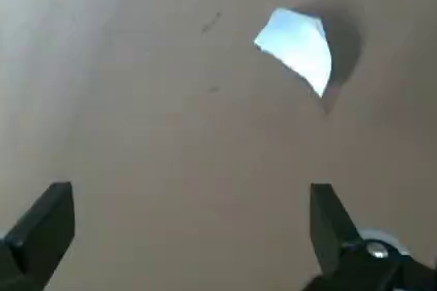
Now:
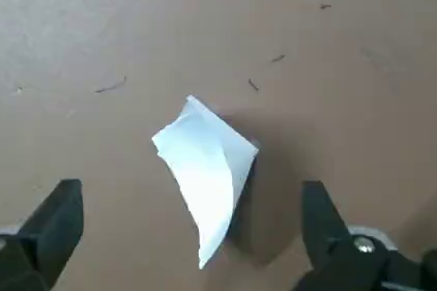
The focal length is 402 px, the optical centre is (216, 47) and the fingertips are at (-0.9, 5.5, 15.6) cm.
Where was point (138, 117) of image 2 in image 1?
[239, 33]
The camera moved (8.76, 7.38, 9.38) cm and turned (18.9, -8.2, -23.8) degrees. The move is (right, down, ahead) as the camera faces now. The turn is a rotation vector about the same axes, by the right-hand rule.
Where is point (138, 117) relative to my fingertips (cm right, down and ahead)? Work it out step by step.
Same point in image 1: (239, 33)
Lens distortion: small
Without the rotation = (239, 33) rotated by (-18.9, 8.2, 23.8) degrees = (274, 190)
Parallax in x = 274 - 138 = 136 px
Pixels from centre = 274 - 216 = 58 px
Depth = (focal length * move right - pixels from centre * move ahead) / parallax = (402 * 8.76 - 58 * 9.38) / 136 = (3521.52 - 544.04) / 136 = 2977.48 / 136 = 21.9 cm
Right of the camera = (x - centre x) * depth / focal length = (138 - 216) * 21.9 / 402 = -4.2 cm
Down from the camera = (y - centre y) * depth / focal length = (117 - 47) * 21.9 / 402 = 3.8 cm
From the fingertips = (right, down, depth) - fingertips = (-4.2, 3.8, 21.9) - (-0.9, 5.5, 15.6) = (-3.3, -1.7, 6.3) cm
Would closing now pinch that exact spot? no
